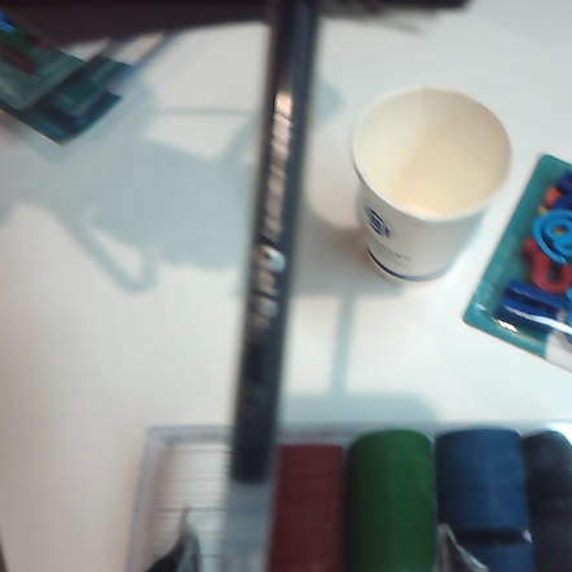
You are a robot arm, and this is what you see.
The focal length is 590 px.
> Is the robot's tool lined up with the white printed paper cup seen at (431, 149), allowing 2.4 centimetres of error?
No.
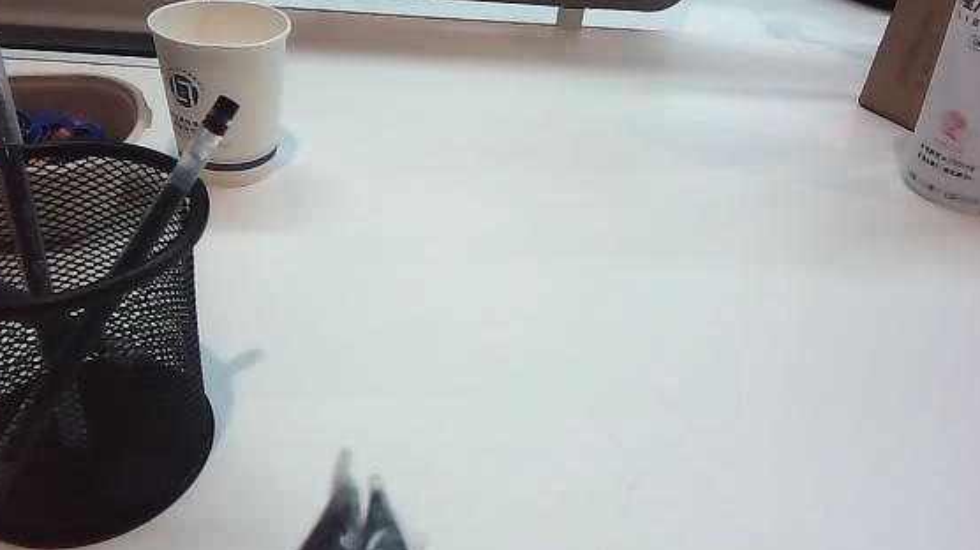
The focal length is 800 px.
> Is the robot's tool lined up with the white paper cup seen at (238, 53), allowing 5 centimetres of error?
No.
